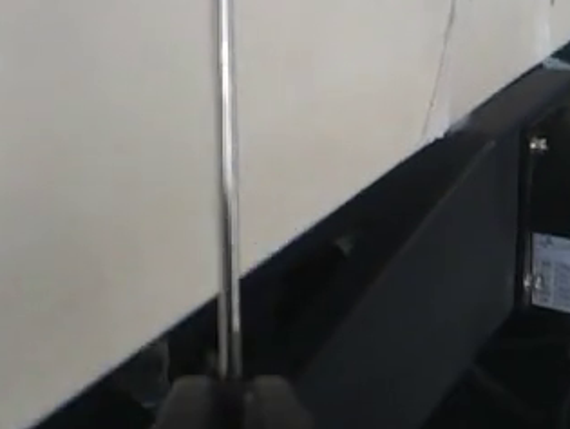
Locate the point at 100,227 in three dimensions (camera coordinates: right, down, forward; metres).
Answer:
(-0.045, 0.003, 0.215)

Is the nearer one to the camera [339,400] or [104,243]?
[104,243]

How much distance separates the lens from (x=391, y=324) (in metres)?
0.362

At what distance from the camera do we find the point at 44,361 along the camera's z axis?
0.673 ft

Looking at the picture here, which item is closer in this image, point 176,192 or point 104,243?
point 104,243

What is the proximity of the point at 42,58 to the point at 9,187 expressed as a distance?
0.029 meters

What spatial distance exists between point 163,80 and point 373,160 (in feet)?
0.418

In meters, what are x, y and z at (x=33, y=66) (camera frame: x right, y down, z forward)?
(-0.054, -0.032, 0.189)

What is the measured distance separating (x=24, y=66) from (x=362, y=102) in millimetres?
157

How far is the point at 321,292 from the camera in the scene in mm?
337

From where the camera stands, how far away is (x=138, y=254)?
0.228 meters

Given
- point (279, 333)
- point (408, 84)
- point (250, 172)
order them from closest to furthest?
point (250, 172) → point (279, 333) → point (408, 84)

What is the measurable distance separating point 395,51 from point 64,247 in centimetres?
17.5

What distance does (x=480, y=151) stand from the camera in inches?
14.93

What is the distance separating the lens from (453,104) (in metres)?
0.390

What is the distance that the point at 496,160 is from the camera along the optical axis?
38.8 cm

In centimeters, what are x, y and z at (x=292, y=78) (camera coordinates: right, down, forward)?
(0.2, -4.3, 27.9)

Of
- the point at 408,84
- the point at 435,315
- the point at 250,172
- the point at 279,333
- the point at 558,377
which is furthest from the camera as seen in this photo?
the point at 558,377

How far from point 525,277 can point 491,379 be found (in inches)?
3.06

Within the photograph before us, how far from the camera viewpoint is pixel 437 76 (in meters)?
0.373

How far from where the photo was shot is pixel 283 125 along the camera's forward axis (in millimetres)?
279

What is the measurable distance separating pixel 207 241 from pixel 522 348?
0.861 feet

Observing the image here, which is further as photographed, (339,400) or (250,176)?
(339,400)
